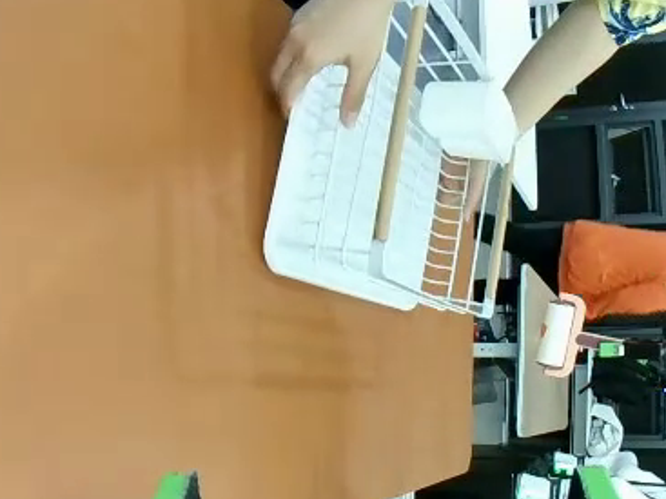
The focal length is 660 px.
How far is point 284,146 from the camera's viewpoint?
2.186 feet

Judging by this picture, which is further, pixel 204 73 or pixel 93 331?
pixel 204 73

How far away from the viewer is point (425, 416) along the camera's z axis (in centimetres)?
98.3

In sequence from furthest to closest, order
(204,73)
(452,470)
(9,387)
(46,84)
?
(452,470) → (204,73) → (46,84) → (9,387)

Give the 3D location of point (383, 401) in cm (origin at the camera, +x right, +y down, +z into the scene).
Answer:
(6.7, 20.4, 86.3)

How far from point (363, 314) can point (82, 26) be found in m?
0.508

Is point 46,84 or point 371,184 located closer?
point 46,84

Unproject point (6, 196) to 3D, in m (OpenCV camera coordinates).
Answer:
(-0.215, -0.038, 0.397)

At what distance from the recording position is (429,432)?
1.000 metres

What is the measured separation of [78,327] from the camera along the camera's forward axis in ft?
1.450

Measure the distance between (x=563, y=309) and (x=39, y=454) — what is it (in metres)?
0.837

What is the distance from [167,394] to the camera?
20.32 inches

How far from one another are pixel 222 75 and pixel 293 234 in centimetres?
18.1

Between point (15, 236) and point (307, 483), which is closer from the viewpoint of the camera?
point (15, 236)

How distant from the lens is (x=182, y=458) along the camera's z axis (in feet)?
1.712

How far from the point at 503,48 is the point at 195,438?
137.6 centimetres

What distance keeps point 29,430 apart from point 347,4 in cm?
47.4

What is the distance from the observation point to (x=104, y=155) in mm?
478

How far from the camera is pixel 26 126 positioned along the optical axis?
41.3 centimetres

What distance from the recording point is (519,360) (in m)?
1.939

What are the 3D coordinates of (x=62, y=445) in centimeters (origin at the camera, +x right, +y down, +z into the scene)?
(-18.9, 13.2, 41.6)

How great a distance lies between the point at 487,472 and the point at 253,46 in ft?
5.186

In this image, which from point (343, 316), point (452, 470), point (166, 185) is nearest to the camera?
point (166, 185)
